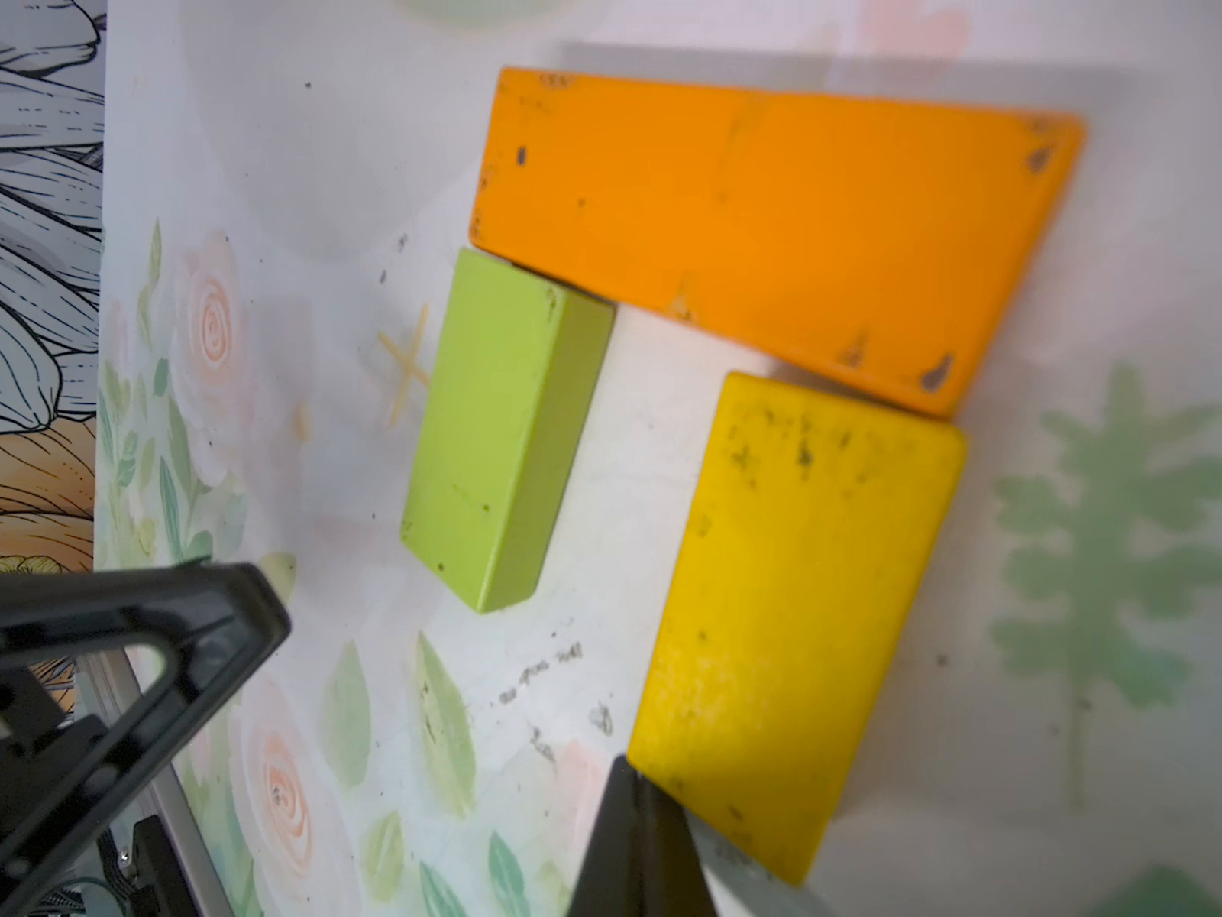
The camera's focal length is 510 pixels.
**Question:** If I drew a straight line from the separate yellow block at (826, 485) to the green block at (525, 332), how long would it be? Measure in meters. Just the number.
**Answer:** 0.055

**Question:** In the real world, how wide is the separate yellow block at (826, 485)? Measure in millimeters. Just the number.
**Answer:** 29

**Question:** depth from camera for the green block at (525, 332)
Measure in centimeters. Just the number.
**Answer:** 8.9

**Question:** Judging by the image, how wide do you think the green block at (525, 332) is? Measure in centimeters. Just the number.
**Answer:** 3.2

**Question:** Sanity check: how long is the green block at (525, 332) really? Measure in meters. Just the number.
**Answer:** 0.059

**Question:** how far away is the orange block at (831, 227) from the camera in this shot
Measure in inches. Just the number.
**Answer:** 2.4

